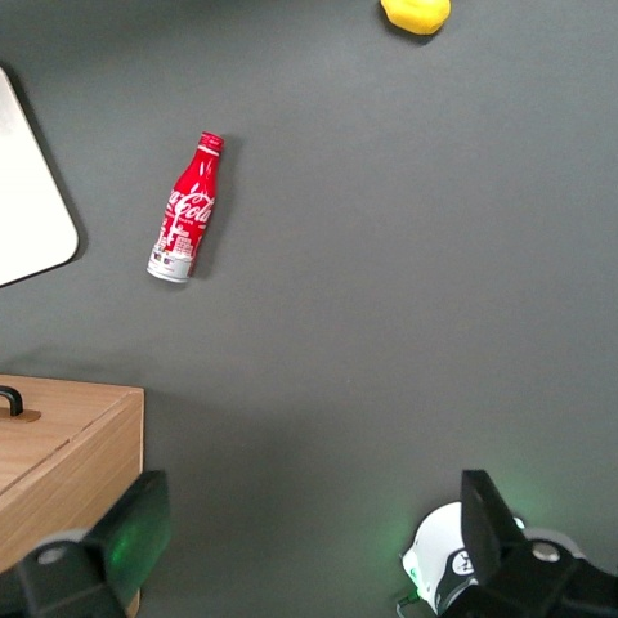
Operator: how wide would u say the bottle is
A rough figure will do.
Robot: 5 centimeters
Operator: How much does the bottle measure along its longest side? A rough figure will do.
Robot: 19 centimeters
